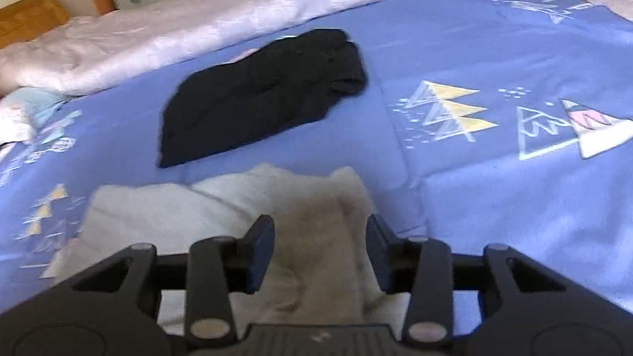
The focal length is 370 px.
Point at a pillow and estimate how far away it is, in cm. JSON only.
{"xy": [22, 111], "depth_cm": 81.2}
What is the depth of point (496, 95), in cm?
39.9
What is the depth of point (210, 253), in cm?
8.4
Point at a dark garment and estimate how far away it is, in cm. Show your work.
Location: (289, 82)
Edge pixels: (162, 125), (360, 59)
Apparent span = √((360 - 162)² + (125 - 59)²) = 209 px
Physical span ≈ 29.6 cm
Distance from the camera = focal length · physical span / apparent span = 370 · 29.6 / 209 = 52.4 cm
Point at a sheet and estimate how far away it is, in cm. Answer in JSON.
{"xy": [522, 116], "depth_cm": 34.9}
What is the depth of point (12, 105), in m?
0.826
